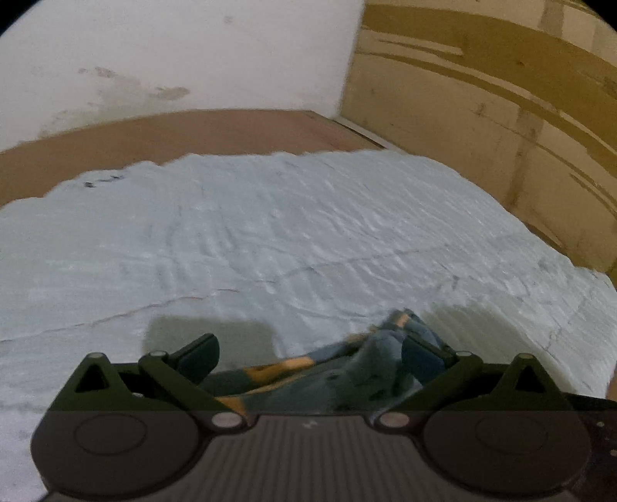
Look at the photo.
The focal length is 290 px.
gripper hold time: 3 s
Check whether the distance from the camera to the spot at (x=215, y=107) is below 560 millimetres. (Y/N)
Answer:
N
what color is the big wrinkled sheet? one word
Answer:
White
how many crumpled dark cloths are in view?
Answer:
There is one crumpled dark cloth.
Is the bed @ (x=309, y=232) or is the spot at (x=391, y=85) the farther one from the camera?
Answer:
spot at (x=391, y=85)
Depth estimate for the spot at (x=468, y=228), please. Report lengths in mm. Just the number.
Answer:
432
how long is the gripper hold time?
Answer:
The gripper hold time is 3 s.
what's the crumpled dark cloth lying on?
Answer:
It's lying on a wrinkled sheet.
